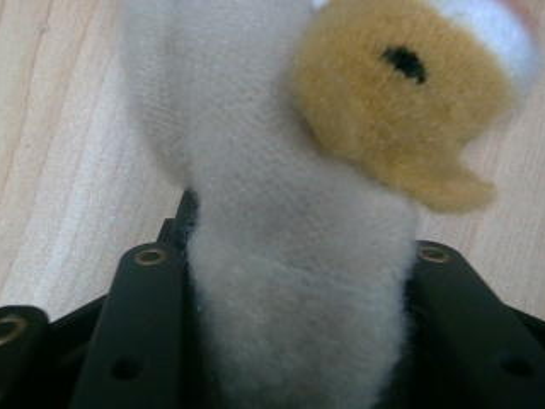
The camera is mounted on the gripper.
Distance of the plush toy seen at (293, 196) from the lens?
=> 0.065m.
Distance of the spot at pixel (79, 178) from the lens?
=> 0.109m.
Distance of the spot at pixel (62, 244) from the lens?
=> 0.106m.
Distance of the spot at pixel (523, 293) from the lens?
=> 0.114m.
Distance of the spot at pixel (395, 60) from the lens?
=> 0.067m.
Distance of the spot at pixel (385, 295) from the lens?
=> 0.069m.
